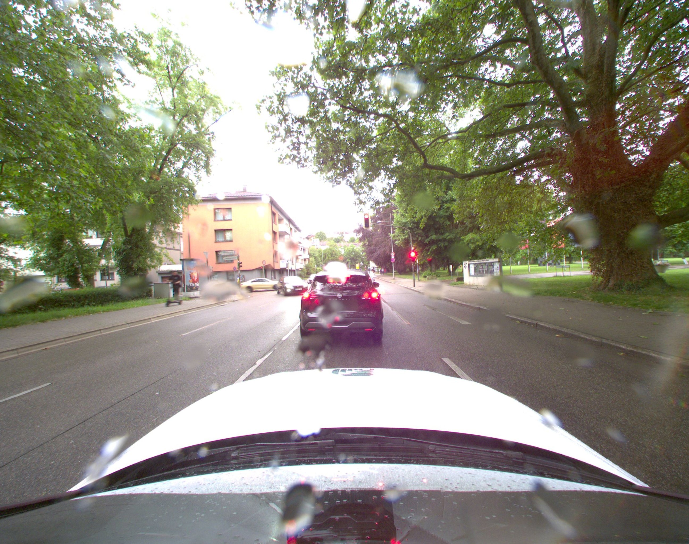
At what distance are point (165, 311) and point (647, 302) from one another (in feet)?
58.0

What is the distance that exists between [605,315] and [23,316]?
19418 millimetres

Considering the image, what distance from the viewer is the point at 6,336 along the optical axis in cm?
737

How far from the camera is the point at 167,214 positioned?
15812 mm

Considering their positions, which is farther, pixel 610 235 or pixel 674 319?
pixel 610 235

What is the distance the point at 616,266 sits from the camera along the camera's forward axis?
9463 millimetres

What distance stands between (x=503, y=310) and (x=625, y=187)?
6.17 m

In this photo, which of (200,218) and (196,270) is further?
(200,218)

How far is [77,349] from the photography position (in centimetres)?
628

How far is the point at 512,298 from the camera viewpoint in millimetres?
11073

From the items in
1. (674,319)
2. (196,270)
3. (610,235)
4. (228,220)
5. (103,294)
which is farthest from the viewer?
(228,220)

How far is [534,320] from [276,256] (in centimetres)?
3532

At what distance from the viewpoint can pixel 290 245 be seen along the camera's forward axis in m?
43.0

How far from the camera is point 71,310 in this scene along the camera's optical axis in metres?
11.8

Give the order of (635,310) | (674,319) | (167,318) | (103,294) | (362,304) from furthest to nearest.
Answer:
(103,294) > (167,318) > (635,310) > (674,319) > (362,304)

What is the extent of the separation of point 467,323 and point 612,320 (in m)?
3.24

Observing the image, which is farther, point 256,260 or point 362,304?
point 256,260

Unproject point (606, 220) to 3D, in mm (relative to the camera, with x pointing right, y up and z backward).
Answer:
(9159, 1765, -9174)

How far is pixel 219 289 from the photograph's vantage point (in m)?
34.0

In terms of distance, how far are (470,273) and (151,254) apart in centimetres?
2242

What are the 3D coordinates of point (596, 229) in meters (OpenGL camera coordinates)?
(9.28, 1.51, -9.68)

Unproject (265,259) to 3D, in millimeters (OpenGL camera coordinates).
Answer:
(-10960, 1478, -33893)

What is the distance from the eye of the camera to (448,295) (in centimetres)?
1437
